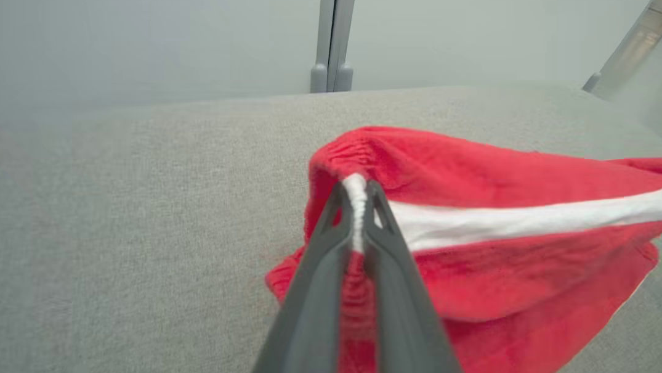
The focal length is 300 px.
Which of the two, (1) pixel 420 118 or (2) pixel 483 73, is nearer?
(1) pixel 420 118

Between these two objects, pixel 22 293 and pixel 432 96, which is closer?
pixel 22 293

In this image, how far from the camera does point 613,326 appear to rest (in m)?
0.214

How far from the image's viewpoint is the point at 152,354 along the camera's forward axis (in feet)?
0.566

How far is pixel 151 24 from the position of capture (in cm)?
54.4

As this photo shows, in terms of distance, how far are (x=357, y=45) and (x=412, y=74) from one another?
0.194 m

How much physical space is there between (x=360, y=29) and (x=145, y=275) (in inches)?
25.74

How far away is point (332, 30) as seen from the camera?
0.658 m

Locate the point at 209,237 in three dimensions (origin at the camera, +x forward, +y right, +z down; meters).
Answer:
(0.223, -0.088, 0.037)

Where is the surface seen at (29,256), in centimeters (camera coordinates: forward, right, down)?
(20.0, -19.9, 4.6)

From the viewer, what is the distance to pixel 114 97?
0.616 meters

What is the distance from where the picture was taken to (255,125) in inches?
12.72

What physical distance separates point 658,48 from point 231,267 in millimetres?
3943

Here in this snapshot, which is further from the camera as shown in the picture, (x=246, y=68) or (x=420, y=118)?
(x=246, y=68)

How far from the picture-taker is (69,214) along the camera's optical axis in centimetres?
22.4

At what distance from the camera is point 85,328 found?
17.7 cm

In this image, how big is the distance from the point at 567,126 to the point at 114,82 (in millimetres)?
804

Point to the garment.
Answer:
[508, 270]
